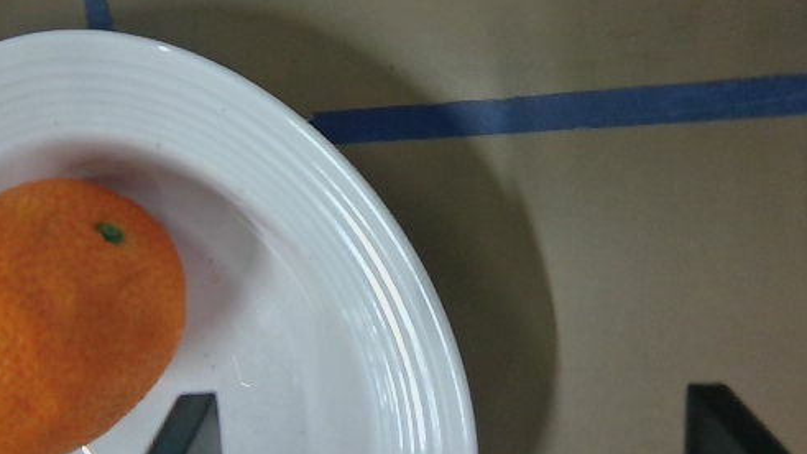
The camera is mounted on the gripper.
The round white plate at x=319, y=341 lies at roughly 22.1 centimeters from the camera.
To face the orange head-on, the hand should translate 9.3 centimeters left and 1.3 centimeters up.
Laterally, the round white plate lies away from the gripper tips by 3.3 centimeters left.
Along the gripper's pointing direction, the orange lies ahead of the fingertips by 2.3 centimeters.
